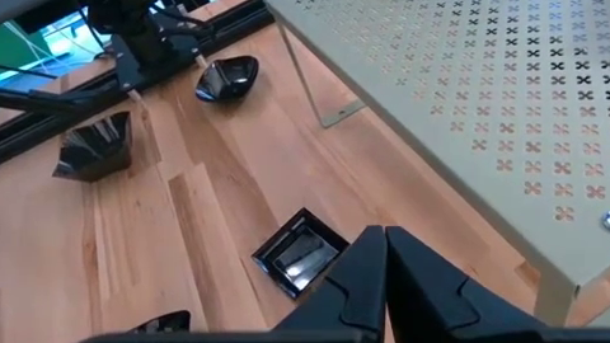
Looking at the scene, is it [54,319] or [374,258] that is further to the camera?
[54,319]

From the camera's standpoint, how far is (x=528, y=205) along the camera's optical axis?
0.505 feet

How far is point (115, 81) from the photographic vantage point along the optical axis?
0.642 m

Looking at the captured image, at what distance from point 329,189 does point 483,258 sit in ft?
0.503

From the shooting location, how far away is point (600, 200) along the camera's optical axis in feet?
0.473

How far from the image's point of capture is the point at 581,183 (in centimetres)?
15.2

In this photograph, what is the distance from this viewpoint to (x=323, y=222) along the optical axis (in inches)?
14.63

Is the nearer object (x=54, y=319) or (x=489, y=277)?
(x=489, y=277)

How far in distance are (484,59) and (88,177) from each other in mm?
468

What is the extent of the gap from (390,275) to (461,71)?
0.169 meters

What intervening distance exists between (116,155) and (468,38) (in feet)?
1.394

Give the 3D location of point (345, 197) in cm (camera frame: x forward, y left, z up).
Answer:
(38.2, -3.8, -2.4)

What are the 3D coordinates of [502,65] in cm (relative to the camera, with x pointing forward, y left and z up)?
(21.2, -10.6, 5.7)

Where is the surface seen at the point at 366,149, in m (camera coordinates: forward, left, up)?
(0.412, -0.063, 0.022)

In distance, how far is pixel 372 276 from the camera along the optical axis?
7.4 cm

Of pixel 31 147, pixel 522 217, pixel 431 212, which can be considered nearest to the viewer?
pixel 522 217

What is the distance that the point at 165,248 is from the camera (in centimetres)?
41.6

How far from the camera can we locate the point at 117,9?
553 mm

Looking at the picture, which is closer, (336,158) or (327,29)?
(327,29)

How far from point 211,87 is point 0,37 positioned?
278.9 centimetres

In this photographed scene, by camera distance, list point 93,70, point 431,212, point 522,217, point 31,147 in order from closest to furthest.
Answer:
point 522,217 → point 431,212 → point 31,147 → point 93,70

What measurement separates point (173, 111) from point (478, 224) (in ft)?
1.384

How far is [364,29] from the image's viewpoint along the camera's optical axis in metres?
0.278
